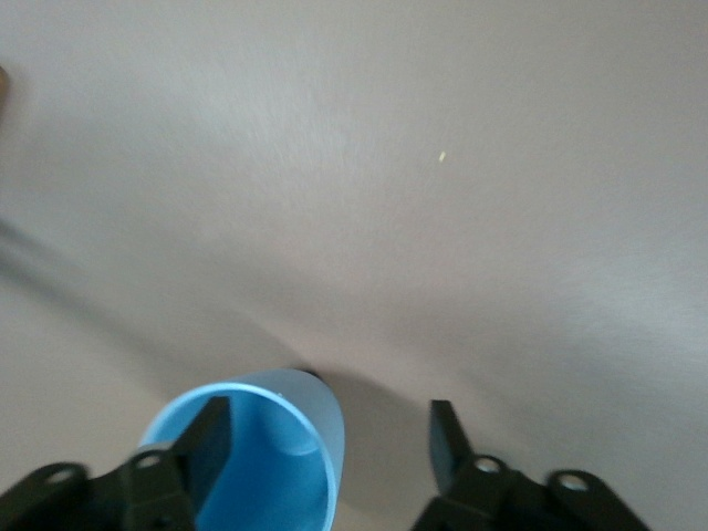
Which lies at a shorter distance from the camera: pixel [409, 200] or pixel [49, 425]?
pixel [409, 200]
